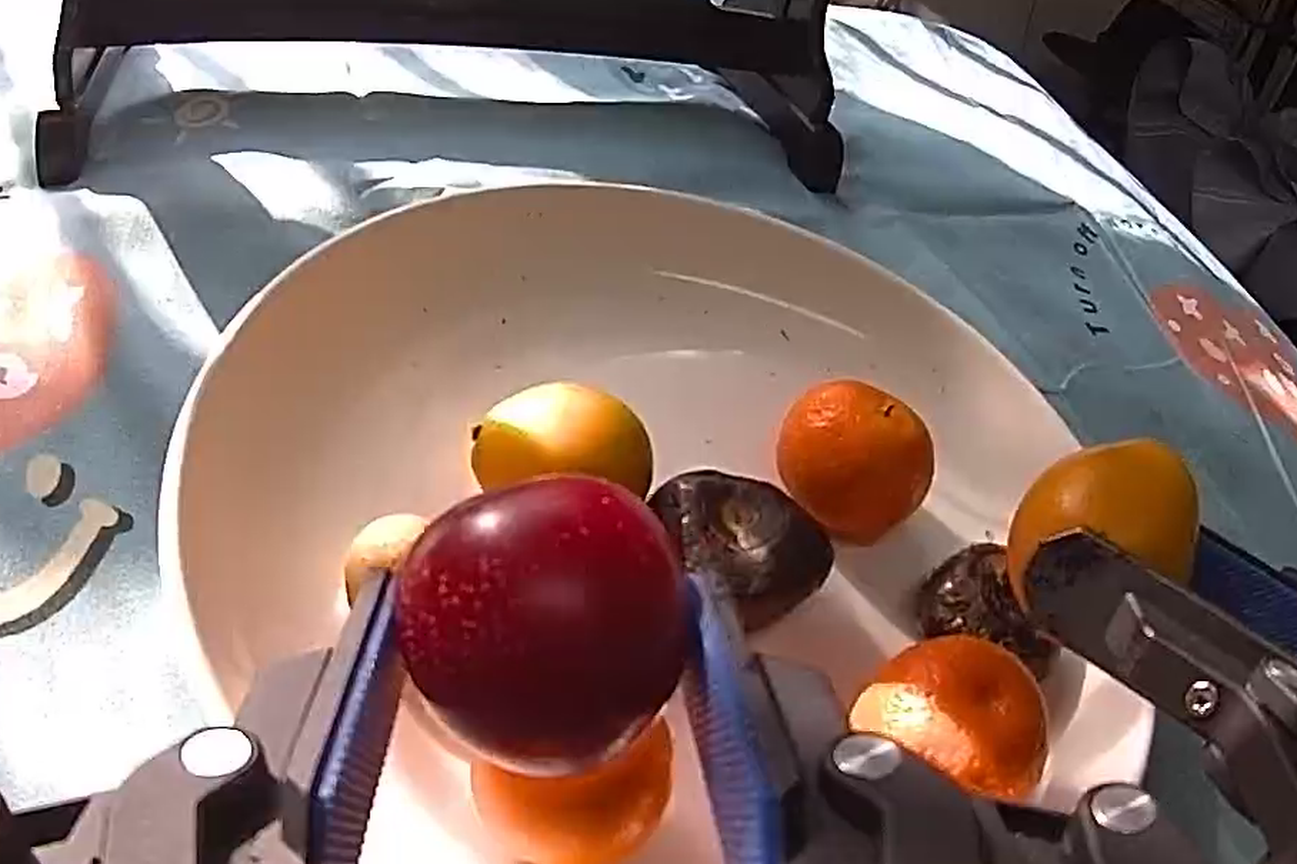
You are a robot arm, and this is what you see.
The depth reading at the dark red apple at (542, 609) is 98 mm.
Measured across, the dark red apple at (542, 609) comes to 36 mm.
